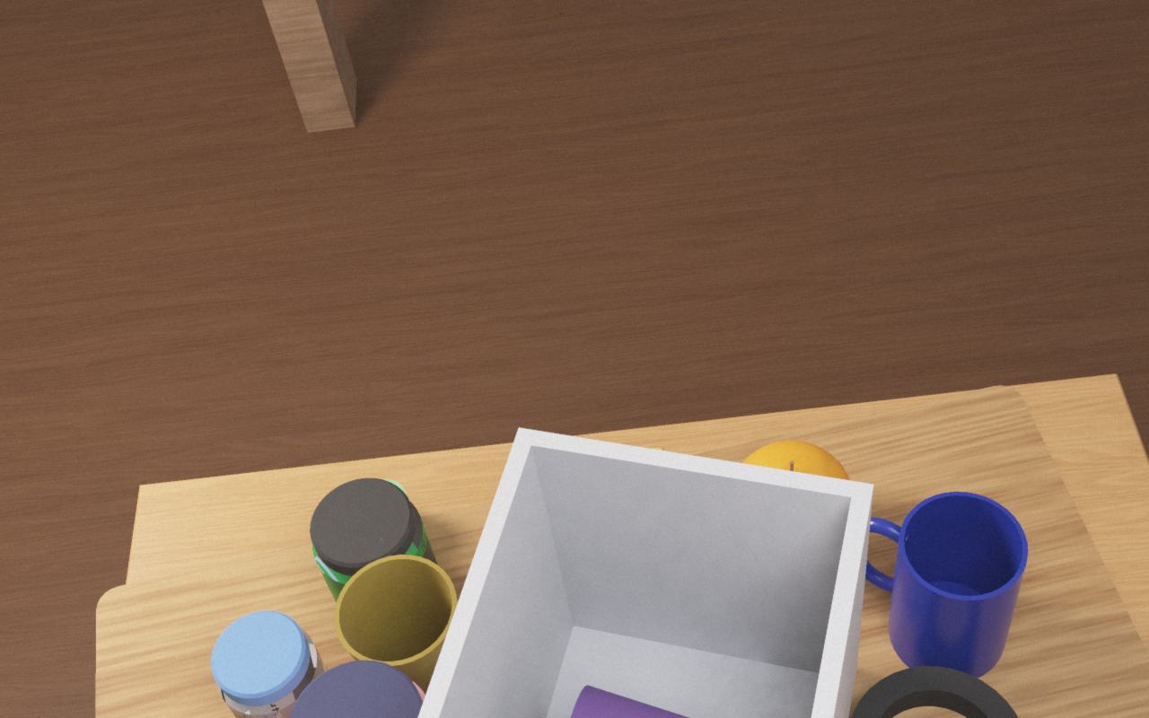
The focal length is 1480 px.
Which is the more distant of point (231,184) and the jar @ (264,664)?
point (231,184)
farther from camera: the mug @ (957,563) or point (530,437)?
the mug @ (957,563)
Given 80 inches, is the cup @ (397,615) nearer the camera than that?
yes
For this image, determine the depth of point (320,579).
41.4 inches
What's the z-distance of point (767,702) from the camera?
37.6 inches
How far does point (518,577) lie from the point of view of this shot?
33.3 inches
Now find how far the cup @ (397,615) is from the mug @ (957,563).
14.5 inches
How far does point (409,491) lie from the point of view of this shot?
42.9 inches
